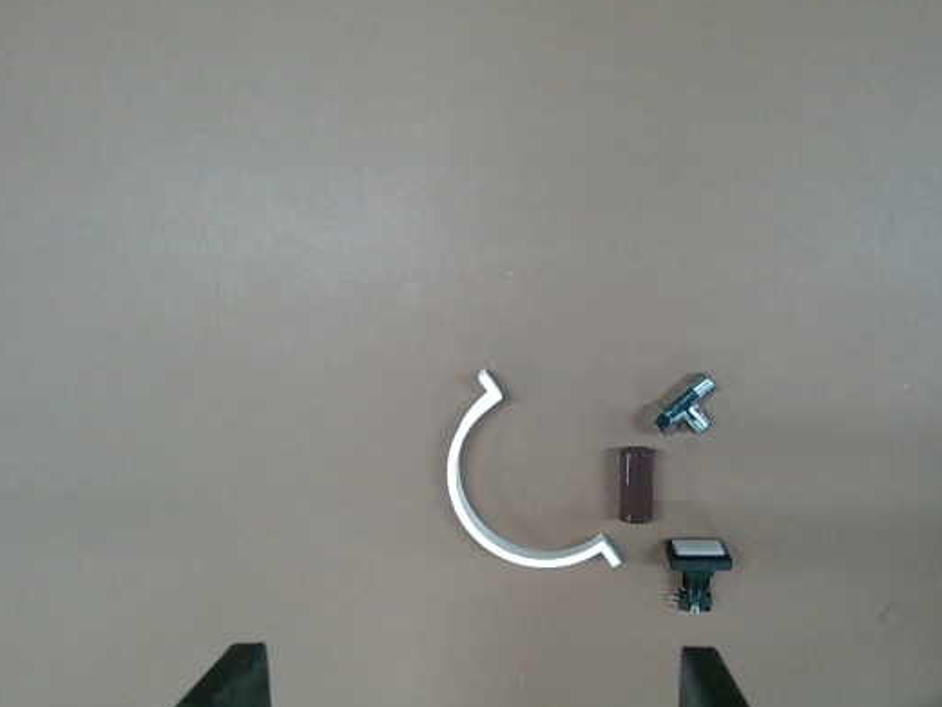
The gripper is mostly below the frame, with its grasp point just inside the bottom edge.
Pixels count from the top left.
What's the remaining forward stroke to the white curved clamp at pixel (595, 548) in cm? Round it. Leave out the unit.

42

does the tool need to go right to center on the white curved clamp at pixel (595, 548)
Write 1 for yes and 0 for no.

1

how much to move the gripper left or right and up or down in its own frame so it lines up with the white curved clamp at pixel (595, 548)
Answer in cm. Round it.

right 7, down 8

